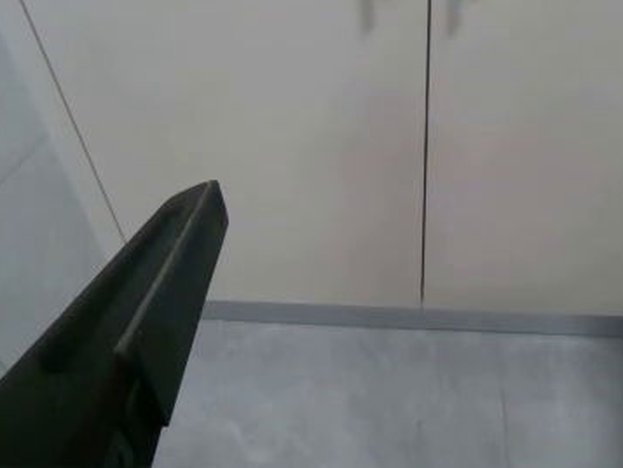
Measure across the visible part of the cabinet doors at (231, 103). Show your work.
True size ~ 40.3 cm
Edges: (67, 103), (424, 103)
Apparent size = 424 - 67 = 357 px
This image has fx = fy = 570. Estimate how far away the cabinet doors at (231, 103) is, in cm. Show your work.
Distance from the camera = focal length * true size / apparent size = 570 * 40.3 / 357 = 64.3 cm
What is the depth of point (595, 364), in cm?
89.7
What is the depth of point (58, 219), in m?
0.69
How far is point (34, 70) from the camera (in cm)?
61.1
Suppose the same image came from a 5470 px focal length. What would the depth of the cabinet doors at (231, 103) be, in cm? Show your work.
Distance from the camera = focal length * true size / apparent size = 5470 * 40.3 / 357 = 617.5 cm
